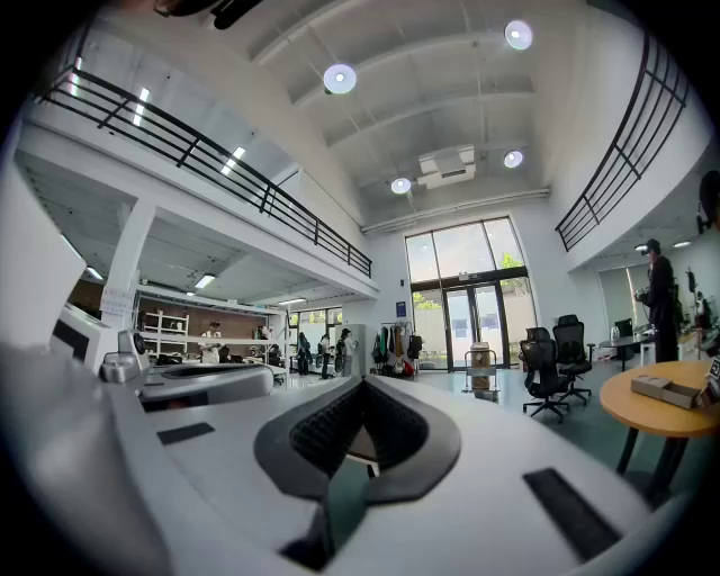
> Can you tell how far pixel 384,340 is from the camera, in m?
About 4.41 meters
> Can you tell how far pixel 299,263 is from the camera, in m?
About 2.61 meters
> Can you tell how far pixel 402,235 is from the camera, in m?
About 5.31 meters
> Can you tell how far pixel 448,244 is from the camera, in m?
About 4.81 meters
